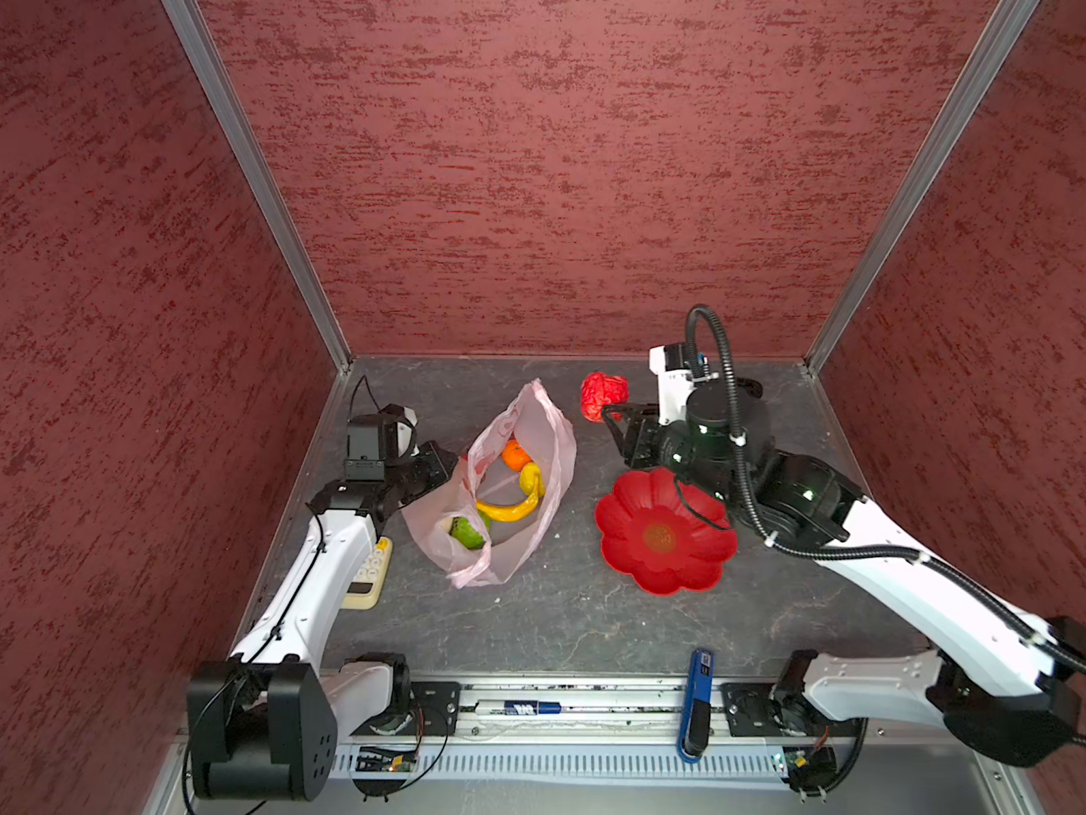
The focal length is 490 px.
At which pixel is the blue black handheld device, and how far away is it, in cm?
(699, 690), 75.5 cm
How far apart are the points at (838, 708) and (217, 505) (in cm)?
95.5
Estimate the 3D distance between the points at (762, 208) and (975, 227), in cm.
33.7
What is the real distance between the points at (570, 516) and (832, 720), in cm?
50.5
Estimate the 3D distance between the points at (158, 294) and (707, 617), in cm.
98.4
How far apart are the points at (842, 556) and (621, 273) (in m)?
0.770
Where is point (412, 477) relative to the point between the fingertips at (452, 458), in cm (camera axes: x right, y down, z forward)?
-2.8, 1.2, -13.9
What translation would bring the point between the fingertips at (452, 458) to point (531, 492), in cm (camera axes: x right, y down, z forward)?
13.0, 7.3, 9.1
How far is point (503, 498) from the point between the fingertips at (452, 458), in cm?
17.6
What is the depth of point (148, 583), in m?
0.677
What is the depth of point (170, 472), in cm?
71.8
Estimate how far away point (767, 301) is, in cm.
113.7
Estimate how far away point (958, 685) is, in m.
0.460
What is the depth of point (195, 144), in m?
0.766
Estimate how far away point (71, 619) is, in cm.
57.3
